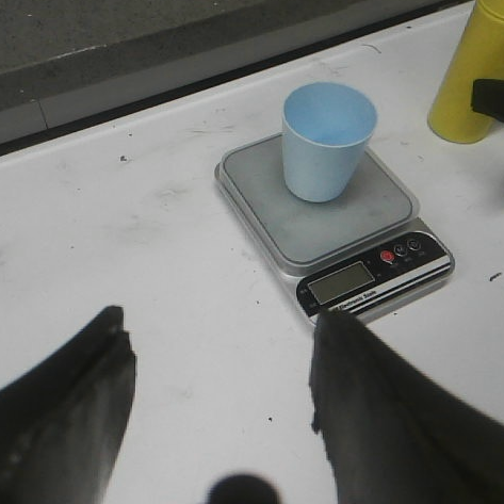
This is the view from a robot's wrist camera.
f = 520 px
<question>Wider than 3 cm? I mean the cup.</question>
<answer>Yep</answer>
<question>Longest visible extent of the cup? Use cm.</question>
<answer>10 cm</answer>
